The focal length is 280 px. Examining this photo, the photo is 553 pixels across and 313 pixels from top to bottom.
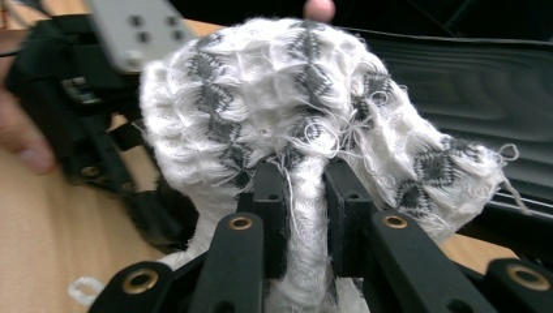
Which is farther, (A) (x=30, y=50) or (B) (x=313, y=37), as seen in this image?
(A) (x=30, y=50)

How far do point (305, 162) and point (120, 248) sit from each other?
0.17m

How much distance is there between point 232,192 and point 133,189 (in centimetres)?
10.4

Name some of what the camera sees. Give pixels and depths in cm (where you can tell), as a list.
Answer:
- tray (457,84)
- cloth (294,98): 9.2 cm

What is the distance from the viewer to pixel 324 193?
88 mm

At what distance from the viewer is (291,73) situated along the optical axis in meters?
0.09

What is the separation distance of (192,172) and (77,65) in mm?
100

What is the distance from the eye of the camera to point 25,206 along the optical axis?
0.19 m

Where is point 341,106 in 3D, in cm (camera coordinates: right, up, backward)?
(2.1, 1.6, -9.2)

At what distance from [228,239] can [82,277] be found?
0.546 ft

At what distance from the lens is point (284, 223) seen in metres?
0.08

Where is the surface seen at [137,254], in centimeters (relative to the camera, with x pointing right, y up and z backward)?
(-9.6, -6.9, -19.6)

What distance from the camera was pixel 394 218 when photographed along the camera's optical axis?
2.75 inches

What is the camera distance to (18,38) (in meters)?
0.16

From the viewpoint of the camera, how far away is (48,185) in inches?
7.88

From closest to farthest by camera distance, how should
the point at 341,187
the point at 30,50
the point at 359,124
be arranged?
the point at 341,187 → the point at 359,124 → the point at 30,50

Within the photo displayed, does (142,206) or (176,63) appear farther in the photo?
(142,206)

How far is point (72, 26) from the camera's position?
0.462 feet
